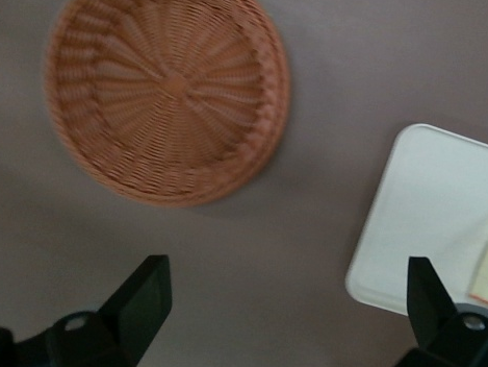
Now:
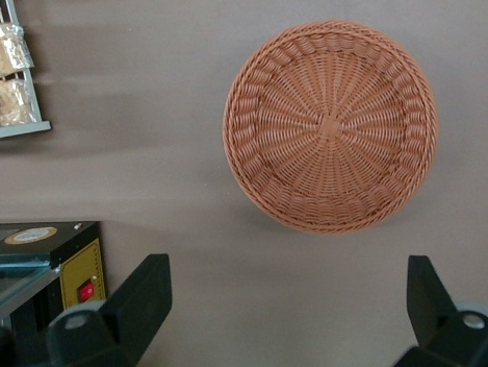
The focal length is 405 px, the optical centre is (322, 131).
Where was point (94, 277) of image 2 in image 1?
out of view
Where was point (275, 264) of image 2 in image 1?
[69, 209]
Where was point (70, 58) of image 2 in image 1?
out of view
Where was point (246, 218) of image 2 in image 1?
[55, 148]
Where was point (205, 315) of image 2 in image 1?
out of view
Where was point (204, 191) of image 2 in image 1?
[19, 100]
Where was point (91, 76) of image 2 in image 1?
out of view
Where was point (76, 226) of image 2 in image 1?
out of view
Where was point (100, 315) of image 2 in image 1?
on the gripper
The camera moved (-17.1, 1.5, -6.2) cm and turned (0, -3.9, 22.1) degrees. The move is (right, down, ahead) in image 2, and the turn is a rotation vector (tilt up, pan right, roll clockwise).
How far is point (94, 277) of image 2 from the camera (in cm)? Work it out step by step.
In image 1: out of view, so can't triangulate
Estimated depth ≈ 60.1 cm
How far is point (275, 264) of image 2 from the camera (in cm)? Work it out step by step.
In image 1: (69, 209)
Lens distortion: small
With the camera's turn undone = (69, 209) rotated by (0, 3.9, -22.1) degrees = (151, 287)
Disparity in x = 151 - 275 = -124 px
Pixels from centre = 151 - 322 = -171 px
Depth = (focal length * move right - pixels from centre * move ahead) / disparity = (405 * (-17.1) - (-171) * (-6.2)) / (-124) = (-6925.5 - 1060.2) / (-124) = -7985.7 / (-124) = 64.4 cm
